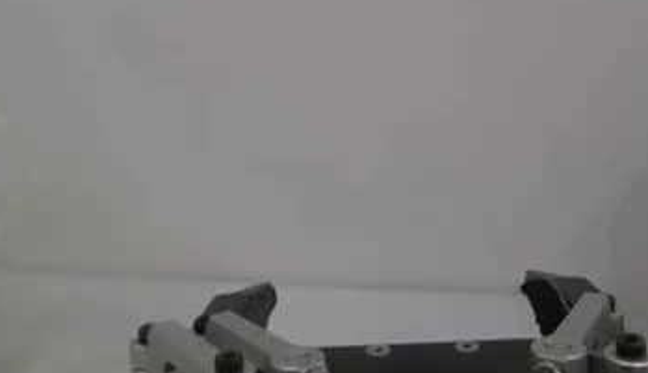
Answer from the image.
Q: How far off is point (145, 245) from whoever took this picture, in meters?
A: about 0.624 meters
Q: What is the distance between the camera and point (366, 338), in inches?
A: about 20.1 inches
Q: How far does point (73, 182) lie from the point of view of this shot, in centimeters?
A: about 61.2 centimeters
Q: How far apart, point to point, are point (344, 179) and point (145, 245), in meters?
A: about 0.207 meters
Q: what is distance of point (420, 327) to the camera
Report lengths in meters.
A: about 0.530 meters
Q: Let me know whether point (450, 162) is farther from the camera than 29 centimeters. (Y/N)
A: Y
